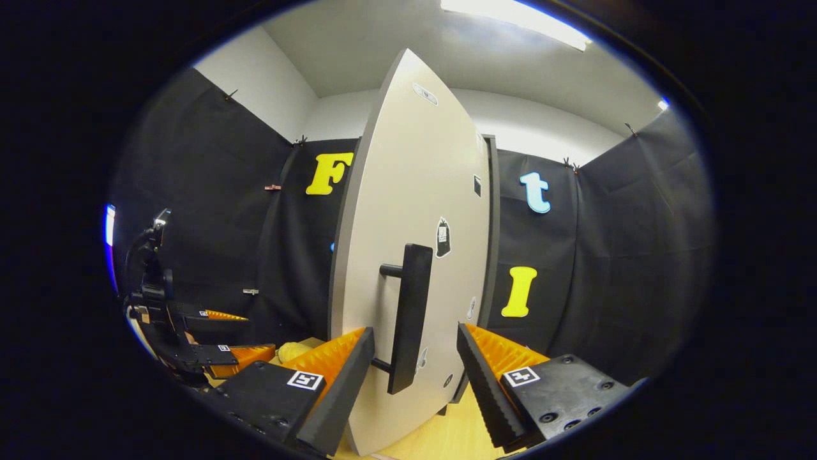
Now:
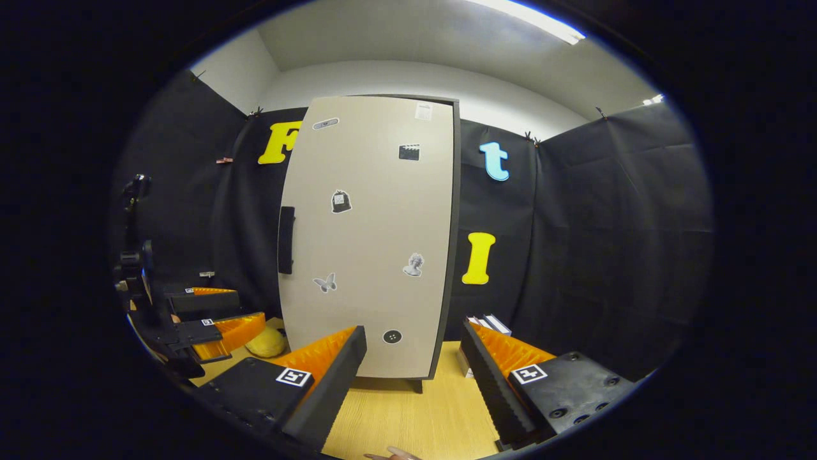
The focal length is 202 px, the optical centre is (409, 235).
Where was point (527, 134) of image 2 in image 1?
[565, 160]
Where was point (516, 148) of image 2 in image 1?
[555, 177]
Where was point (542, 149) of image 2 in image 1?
[581, 175]
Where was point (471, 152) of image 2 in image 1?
[512, 184]
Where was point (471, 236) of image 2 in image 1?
[512, 271]
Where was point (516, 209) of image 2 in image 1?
[558, 241]
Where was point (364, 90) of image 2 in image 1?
hidden
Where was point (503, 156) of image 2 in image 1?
[543, 186]
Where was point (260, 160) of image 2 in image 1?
[308, 190]
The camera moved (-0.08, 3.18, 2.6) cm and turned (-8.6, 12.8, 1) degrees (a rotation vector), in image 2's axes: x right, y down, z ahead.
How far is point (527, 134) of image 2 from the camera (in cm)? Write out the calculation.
Same point in image 1: (565, 160)
Lens distortion: too large to triangulate
Estimated depth ≈ 82.2 cm
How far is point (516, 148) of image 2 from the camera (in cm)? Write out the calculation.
Same point in image 1: (555, 177)
Lens distortion: too large to triangulate
Estimated depth ≈ 80.5 cm
